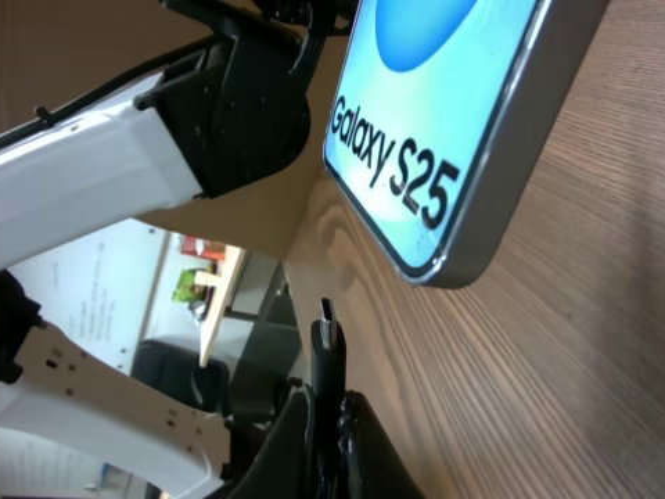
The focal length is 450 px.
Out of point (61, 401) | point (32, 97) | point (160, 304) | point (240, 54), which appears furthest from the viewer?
point (160, 304)

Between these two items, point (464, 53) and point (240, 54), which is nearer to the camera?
point (464, 53)

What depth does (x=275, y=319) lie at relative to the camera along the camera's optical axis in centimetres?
262.0

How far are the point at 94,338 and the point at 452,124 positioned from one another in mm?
2998

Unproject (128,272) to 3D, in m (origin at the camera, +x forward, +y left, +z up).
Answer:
(2.514, 1.149, -0.129)

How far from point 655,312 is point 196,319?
2.572 metres

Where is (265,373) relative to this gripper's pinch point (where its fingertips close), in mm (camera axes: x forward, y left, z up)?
(2713, 420, -740)

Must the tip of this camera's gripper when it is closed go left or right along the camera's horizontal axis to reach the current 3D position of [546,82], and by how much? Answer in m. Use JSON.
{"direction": "right", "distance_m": 0.024}

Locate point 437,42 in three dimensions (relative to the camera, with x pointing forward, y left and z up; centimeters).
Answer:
(6.8, -1.6, 3.2)

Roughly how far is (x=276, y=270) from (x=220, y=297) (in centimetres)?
36.9

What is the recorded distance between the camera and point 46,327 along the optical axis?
1.073 ft

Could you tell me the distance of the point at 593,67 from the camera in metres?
0.315

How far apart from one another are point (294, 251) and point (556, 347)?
0.635 metres

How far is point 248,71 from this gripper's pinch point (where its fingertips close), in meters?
0.152

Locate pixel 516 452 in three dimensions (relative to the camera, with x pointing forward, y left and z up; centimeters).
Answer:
(29.9, -12.3, -13.6)

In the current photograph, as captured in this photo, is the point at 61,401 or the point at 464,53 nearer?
the point at 464,53

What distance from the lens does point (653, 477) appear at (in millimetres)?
220

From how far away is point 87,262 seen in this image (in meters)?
2.447

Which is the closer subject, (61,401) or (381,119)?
(381,119)

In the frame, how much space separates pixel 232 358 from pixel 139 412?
245.8 centimetres

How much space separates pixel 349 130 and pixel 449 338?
1.065ft

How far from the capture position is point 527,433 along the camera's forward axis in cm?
29.4

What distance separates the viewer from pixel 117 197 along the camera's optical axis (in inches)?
8.82

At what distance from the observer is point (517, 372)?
0.313m

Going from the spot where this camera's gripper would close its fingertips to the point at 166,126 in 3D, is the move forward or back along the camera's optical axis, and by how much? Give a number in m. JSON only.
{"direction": "forward", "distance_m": 0.109}

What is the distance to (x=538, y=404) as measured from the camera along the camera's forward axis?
0.957 ft

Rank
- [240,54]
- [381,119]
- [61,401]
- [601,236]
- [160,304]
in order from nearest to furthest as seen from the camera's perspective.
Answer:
[381,119] < [240,54] < [601,236] < [61,401] < [160,304]
